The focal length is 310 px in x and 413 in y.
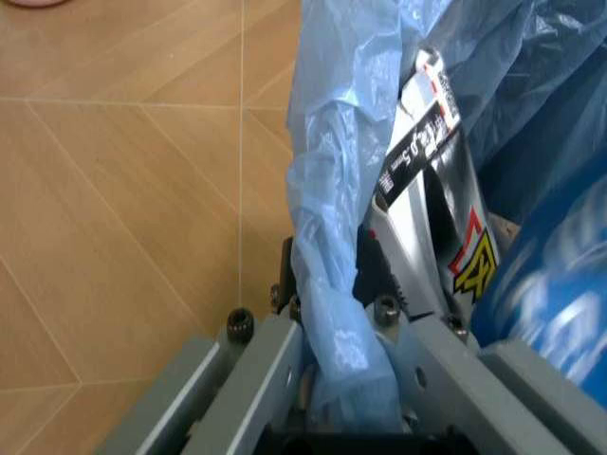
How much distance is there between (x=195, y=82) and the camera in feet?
2.138

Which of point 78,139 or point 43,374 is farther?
point 78,139

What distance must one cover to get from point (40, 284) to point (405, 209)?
1.746ft

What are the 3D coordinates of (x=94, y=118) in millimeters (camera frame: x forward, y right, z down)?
(580, -386, -159)

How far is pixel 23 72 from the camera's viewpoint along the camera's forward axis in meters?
0.604

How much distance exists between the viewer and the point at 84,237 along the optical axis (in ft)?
1.579

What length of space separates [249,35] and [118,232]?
46.5 cm

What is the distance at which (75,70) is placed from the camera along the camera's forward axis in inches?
24.57

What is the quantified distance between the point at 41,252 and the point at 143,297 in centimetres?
16.7

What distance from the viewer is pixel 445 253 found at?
124 millimetres

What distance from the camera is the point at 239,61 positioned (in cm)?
69.7

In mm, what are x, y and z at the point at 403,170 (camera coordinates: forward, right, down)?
(115, 39, -17)

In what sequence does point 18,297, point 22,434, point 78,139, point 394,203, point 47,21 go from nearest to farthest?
point 394,203, point 22,434, point 18,297, point 78,139, point 47,21

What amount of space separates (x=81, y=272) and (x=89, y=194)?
0.110 m

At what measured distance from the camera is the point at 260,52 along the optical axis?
2.359 feet

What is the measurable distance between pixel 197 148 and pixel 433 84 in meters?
0.526

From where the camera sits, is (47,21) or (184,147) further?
(47,21)

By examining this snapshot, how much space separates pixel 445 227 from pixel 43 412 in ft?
1.605

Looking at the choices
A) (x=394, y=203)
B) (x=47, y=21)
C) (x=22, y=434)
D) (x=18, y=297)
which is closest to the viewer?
(x=394, y=203)

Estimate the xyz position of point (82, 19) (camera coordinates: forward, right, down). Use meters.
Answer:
(0.690, -0.488, -0.356)

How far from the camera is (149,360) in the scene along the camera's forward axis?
1.382 ft

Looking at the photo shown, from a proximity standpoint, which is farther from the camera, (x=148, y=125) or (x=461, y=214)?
(x=148, y=125)

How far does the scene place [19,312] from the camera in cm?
42.6
